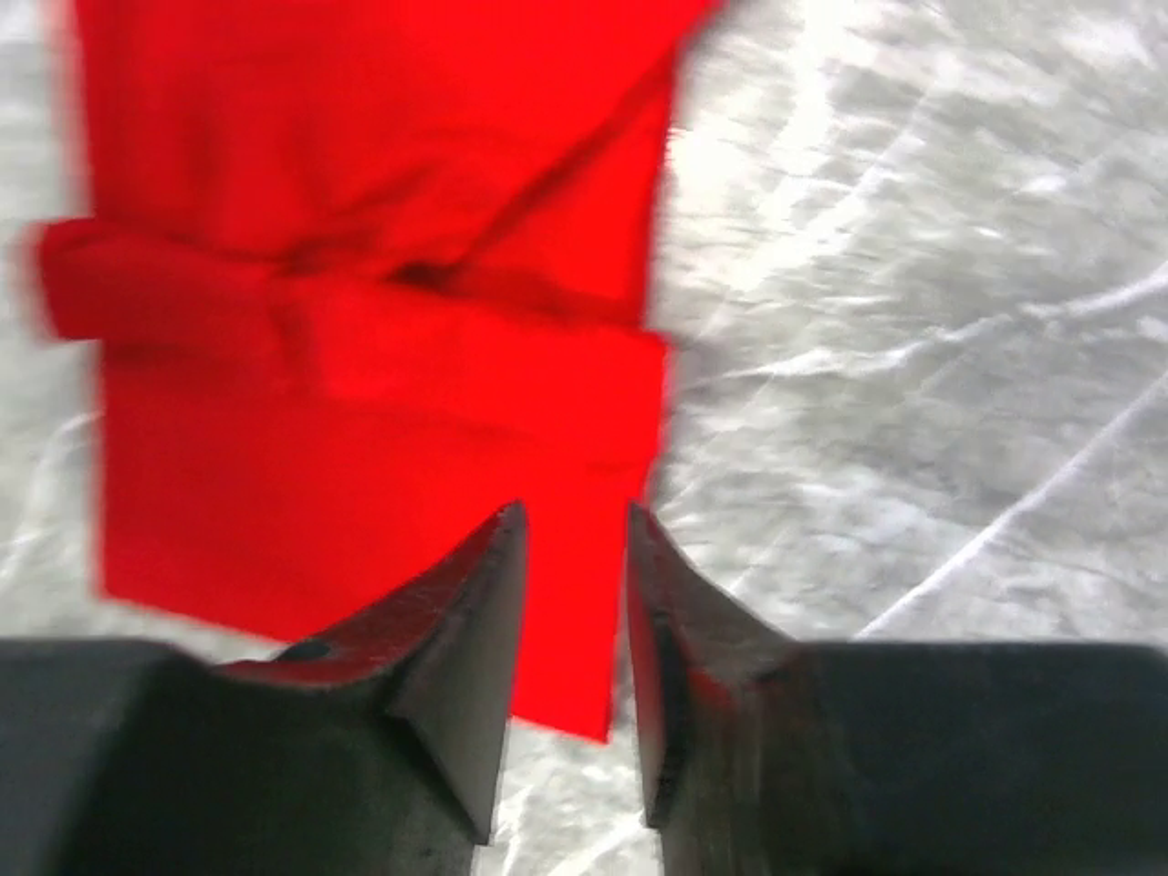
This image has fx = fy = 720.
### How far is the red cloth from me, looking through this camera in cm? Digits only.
22.1

